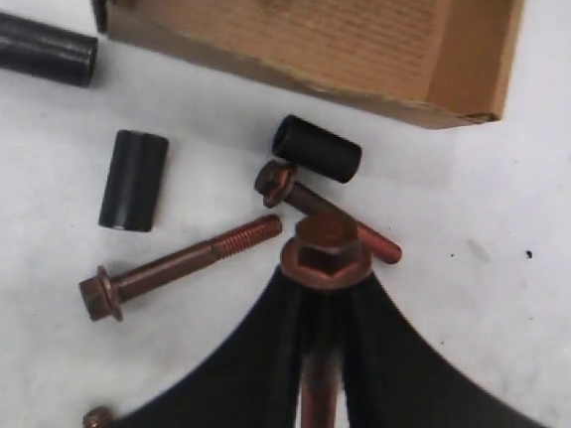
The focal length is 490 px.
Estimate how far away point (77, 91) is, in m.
0.176
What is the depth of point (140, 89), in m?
0.184
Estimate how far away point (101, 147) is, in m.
0.178
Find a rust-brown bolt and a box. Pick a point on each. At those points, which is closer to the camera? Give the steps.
Rust-brown bolt: at (104, 294), depth ≈ 16.5 cm
Box: at (398, 35), depth ≈ 22.2 cm
Depths: 16.5 < 22.2
Answer: rust-brown bolt
